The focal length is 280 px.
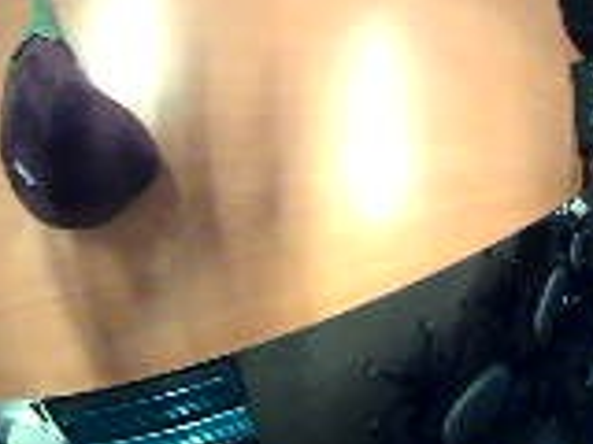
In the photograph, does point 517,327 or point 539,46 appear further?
point 517,327

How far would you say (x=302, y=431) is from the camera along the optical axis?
1169mm

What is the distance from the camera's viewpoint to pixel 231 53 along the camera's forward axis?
0.227m

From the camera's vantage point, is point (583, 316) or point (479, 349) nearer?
point (583, 316)

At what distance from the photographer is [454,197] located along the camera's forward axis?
35.2 centimetres

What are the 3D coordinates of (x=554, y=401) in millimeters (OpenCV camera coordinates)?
(1623, 1264, 1083)

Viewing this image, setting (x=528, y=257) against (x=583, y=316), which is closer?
(x=583, y=316)

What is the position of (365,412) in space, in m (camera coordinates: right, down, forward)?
(0.316, 1.063, 1.308)

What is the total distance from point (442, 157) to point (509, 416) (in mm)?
1797

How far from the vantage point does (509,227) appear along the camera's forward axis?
42.6 centimetres

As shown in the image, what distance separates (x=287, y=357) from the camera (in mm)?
1104

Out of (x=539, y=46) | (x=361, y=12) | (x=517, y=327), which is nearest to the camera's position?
(x=361, y=12)

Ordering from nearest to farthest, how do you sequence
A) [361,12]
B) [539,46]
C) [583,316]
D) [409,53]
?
1. [361,12]
2. [409,53]
3. [539,46]
4. [583,316]

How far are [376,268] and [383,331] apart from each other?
1142mm

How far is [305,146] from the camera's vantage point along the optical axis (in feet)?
0.871

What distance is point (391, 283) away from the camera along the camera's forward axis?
326 millimetres

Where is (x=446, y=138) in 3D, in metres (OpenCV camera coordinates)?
(0.200, -0.119, 0.332)

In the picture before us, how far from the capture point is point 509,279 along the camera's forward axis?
1.740 meters

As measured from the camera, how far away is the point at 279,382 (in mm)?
1101

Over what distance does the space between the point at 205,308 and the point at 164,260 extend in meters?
0.056

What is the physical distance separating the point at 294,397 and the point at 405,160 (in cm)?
120.6

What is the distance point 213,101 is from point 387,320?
51.90 inches

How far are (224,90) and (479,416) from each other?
1.520 meters
